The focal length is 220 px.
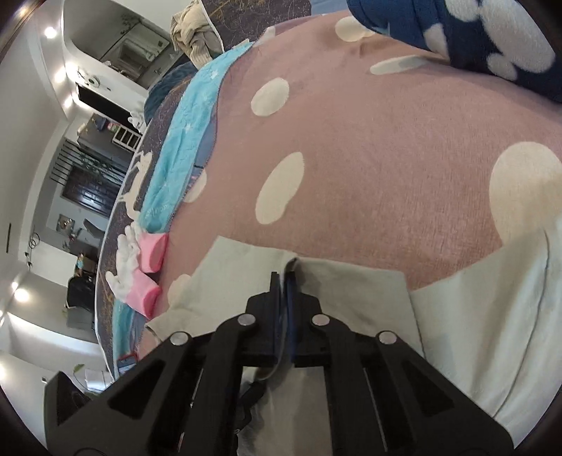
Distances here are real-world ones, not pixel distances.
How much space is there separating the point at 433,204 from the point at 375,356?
76 millimetres

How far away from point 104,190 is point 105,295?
4.546 m

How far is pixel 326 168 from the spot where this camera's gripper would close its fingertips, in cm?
8.4

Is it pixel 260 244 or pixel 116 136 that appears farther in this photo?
pixel 116 136

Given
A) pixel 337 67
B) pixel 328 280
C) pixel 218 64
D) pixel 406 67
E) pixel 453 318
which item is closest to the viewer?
pixel 453 318

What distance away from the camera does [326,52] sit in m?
0.246

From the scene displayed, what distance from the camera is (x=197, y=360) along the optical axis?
64mm

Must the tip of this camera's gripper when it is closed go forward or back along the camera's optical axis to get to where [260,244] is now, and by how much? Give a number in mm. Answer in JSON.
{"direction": "forward", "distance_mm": 44}

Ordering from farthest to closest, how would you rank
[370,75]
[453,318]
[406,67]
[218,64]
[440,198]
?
1. [218,64]
2. [370,75]
3. [406,67]
4. [440,198]
5. [453,318]

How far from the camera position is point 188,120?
37.1 cm

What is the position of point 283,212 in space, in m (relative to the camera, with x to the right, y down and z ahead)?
(0.002, -0.008, 0.164)

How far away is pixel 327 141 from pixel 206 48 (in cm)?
99.8

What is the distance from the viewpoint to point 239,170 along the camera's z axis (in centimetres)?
25.6

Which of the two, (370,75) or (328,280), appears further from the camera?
(370,75)

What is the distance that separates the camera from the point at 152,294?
0.867ft

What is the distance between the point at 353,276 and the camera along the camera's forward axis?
0.105 m

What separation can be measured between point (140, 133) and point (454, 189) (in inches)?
164.90

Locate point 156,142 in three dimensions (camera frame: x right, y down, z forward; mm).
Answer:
(-320, -204, 460)

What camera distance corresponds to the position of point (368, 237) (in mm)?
109

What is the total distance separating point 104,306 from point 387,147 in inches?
25.28

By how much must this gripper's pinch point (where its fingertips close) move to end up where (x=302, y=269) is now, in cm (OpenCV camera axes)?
(1.1, -1.0, -0.7)

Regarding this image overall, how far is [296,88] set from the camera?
0.255 m

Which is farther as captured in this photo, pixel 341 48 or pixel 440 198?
pixel 341 48

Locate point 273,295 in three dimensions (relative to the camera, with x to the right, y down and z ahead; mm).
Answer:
(-4, 35, 101)

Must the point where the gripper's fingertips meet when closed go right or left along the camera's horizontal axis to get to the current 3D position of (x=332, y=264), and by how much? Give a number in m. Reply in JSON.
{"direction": "right", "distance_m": 0.027}

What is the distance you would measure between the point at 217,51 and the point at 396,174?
1029 mm

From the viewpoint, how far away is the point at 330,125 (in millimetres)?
169
